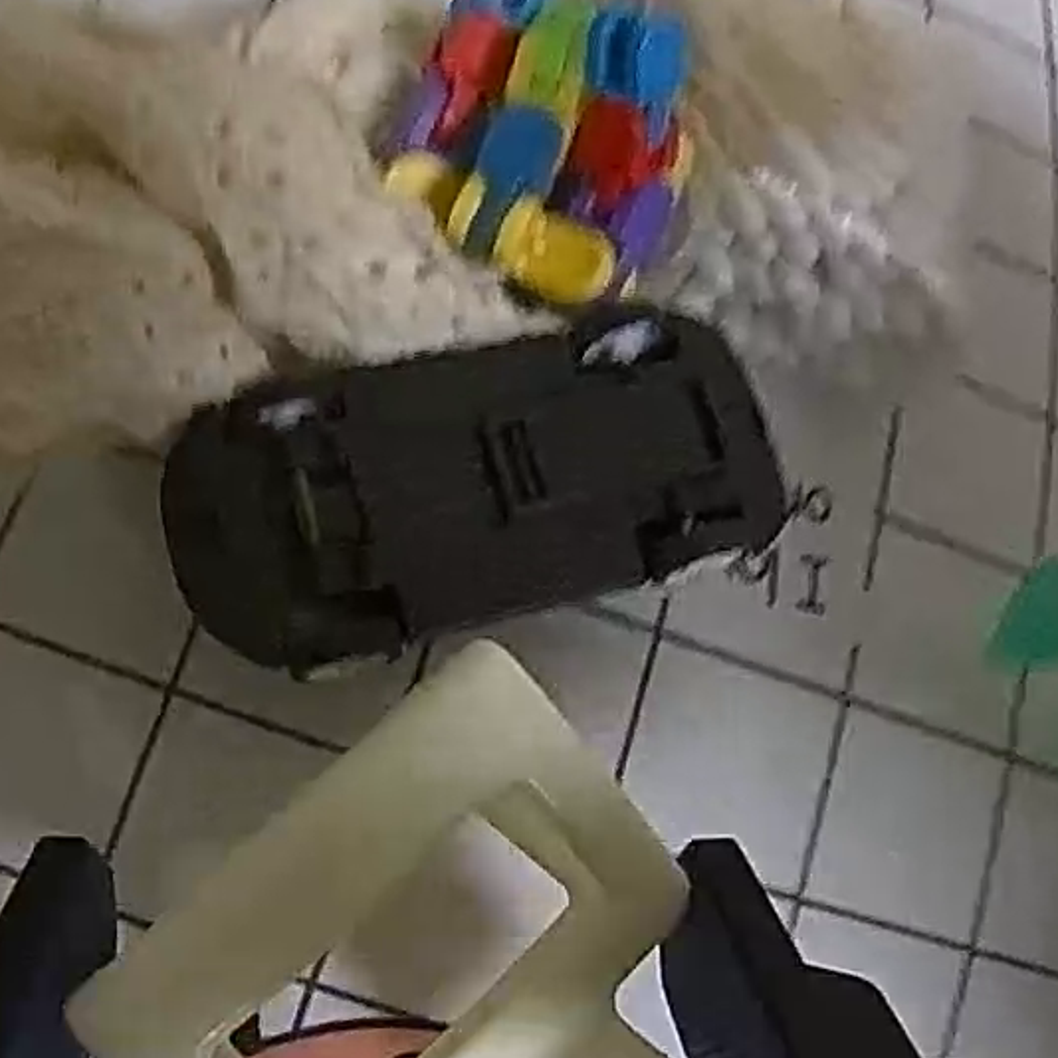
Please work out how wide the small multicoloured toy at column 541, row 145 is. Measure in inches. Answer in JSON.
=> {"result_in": 1.4}
